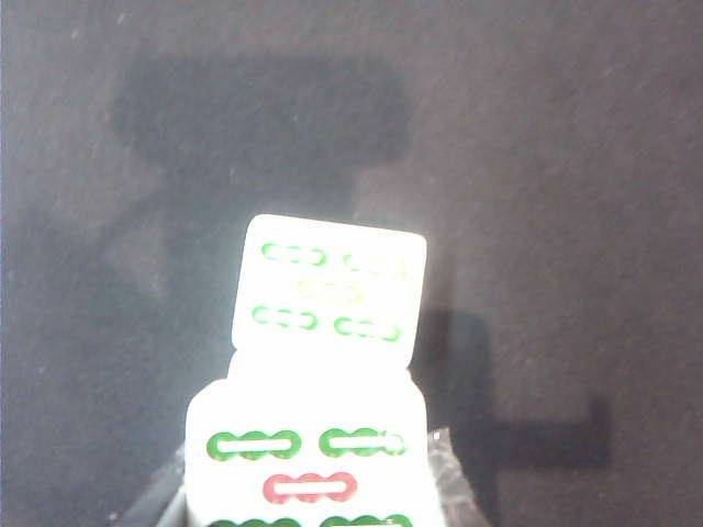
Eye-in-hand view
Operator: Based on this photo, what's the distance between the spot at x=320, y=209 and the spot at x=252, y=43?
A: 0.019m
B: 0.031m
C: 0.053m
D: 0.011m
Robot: C
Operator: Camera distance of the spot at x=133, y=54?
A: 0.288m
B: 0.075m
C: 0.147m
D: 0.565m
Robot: C
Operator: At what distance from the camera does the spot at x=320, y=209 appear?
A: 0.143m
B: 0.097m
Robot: A
